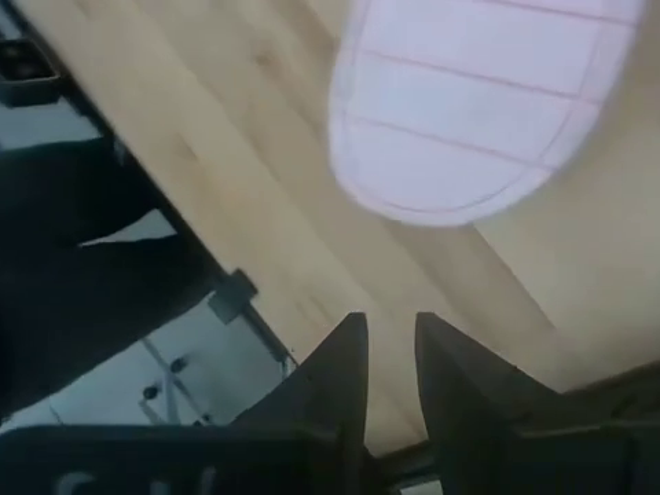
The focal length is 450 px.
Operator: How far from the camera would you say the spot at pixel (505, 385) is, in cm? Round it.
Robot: Maybe 7 centimeters.
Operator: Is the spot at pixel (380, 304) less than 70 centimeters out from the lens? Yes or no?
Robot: yes
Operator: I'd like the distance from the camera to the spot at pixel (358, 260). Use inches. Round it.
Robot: Estimated at 12 inches.
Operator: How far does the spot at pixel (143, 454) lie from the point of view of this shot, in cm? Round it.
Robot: Its depth is about 3 centimeters.
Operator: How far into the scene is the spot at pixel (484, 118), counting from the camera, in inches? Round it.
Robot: I'd estimate 6 inches.
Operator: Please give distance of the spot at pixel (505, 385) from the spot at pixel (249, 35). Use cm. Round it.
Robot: Around 27 centimeters.
